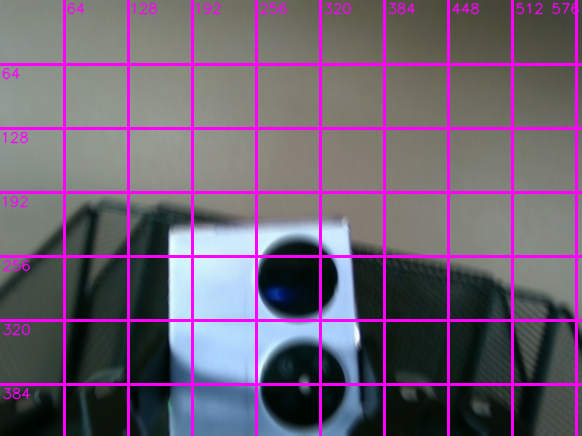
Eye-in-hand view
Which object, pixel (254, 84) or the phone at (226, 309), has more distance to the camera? pixel (254, 84)
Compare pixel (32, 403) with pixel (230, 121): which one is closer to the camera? pixel (32, 403)
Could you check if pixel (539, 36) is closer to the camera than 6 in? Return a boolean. False
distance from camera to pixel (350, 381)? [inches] 5.3
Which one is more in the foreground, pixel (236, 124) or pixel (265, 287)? pixel (265, 287)
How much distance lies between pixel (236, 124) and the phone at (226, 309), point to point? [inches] 6.1
